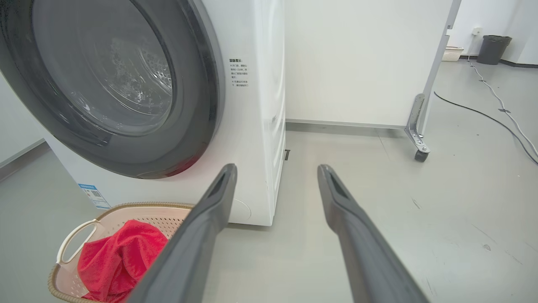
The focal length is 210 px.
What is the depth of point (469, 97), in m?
1.343
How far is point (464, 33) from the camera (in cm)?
217.5
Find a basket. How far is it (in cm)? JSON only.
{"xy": [165, 215], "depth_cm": 51.4}
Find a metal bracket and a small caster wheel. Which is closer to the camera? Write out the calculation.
Metal bracket: pixel (412, 131), depth ≈ 89.6 cm
Small caster wheel: pixel (421, 156), depth ≈ 81.3 cm
Comparison: 81.3 < 89.6
Closer to the camera: small caster wheel
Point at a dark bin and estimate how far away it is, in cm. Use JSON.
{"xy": [486, 54], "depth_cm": 208.6}
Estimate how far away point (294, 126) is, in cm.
111.4
